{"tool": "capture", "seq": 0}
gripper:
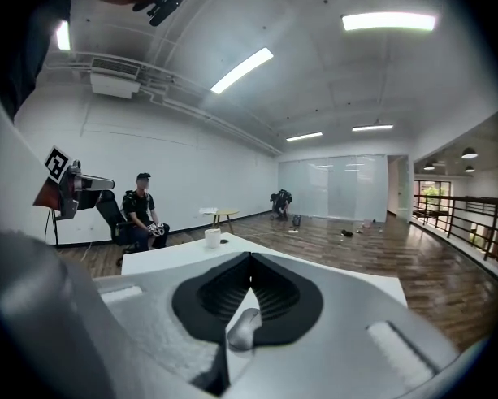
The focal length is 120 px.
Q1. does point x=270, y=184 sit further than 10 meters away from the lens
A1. No

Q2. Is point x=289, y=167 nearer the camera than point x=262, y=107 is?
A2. No

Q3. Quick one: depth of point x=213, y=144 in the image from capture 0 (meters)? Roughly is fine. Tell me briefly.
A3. Maybe 2.9 meters.

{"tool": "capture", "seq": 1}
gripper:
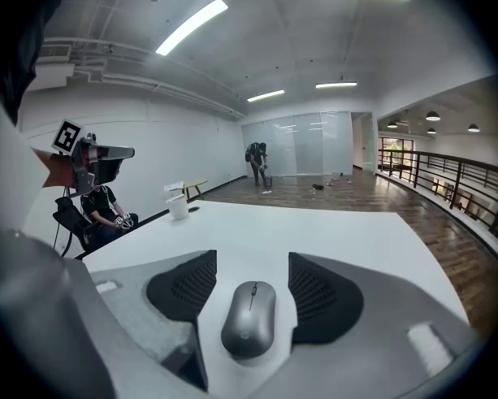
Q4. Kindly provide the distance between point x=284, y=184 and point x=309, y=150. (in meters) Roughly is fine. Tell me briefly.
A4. About 1.6 meters apart.

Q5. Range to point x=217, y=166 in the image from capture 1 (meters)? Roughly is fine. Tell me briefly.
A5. I'd estimate 3.7 meters.

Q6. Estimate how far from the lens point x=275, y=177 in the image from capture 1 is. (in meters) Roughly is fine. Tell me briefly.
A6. Roughly 4.3 meters.

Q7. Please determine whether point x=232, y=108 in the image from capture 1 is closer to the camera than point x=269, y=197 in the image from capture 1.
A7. No

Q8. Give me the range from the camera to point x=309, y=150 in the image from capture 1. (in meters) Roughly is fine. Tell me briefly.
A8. The camera is 3.7 meters from point x=309, y=150 in the image from capture 1.

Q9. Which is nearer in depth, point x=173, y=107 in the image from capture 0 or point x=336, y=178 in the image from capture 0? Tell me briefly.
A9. That's point x=173, y=107 in the image from capture 0.

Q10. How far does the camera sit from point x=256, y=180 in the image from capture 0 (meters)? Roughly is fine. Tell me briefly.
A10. The camera is 4.2 meters from point x=256, y=180 in the image from capture 0.

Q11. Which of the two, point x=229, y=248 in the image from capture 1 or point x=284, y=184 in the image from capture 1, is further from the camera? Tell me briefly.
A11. Point x=284, y=184 in the image from capture 1 is deeper.

